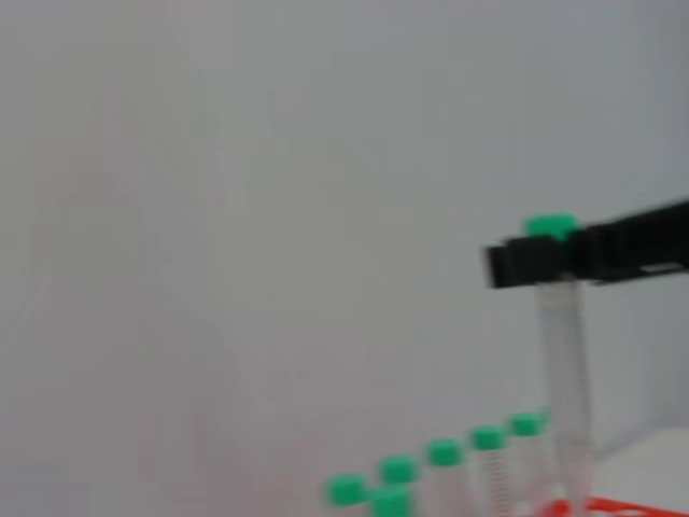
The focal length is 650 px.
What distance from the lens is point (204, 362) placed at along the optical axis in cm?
37.7

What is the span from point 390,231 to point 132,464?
0.726ft

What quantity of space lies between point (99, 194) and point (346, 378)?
0.19 meters

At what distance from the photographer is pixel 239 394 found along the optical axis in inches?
15.27

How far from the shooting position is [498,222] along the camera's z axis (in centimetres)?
51.4

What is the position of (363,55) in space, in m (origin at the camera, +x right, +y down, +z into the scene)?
(0.018, -0.142, 0.452)

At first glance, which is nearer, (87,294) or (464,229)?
(87,294)

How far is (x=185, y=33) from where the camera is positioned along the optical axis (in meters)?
0.38

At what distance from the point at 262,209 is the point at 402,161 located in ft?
0.39

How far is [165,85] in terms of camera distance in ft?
1.23

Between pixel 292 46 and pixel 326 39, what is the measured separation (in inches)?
1.12

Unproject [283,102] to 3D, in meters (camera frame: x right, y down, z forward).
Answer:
(-0.034, -0.100, 0.416)

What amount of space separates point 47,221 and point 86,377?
83mm

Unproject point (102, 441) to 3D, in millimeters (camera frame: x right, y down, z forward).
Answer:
(-123, 94, 346)

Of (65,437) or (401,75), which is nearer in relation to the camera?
(65,437)

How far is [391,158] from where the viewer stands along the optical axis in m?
0.46

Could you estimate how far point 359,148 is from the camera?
0.45m

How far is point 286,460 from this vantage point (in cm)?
40.2

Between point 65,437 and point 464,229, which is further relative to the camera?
point 464,229

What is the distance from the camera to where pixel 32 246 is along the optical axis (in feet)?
1.09
